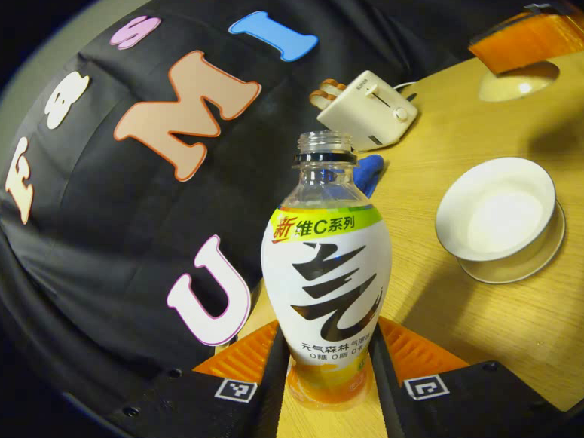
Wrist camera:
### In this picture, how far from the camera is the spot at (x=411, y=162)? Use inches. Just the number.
14.1

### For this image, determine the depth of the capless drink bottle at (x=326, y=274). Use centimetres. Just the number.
8.0

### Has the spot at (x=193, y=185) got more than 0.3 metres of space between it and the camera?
Yes

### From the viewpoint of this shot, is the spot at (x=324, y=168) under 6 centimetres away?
No

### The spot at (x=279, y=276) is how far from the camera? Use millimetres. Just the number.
89

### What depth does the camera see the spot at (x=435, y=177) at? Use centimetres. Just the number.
27.9

